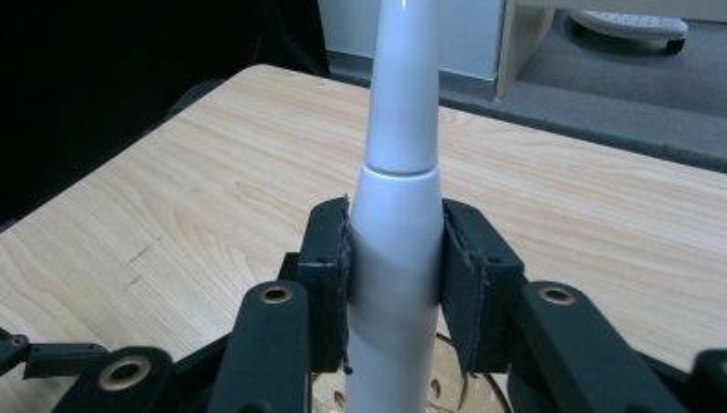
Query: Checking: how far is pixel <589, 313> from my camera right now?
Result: 6.5 cm
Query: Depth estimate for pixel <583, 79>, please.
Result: 140.1 cm
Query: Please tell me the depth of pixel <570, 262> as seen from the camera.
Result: 26.2 cm
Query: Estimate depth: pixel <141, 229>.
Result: 33.3 cm
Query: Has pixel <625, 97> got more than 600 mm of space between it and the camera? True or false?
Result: true
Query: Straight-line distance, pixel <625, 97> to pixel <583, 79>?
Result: 15.7 cm
